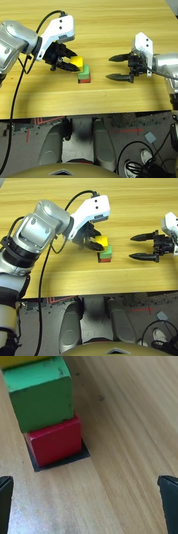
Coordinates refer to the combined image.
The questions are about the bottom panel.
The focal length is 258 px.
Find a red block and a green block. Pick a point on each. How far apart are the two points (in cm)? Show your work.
Red block: pixel (55, 443), depth ≈ 19.4 cm
Green block: pixel (40, 395), depth ≈ 15.9 cm
Difference across the image ≈ 2.7 cm
Depth difference = 19.4 - 15.9 = 3.5 cm
Total distance = √(difference across the image² + depth difference²) = √(2.7² + 3.5²) = 4.4 cm
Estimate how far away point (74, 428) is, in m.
0.190
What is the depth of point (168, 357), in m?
0.270
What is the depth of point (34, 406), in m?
0.165
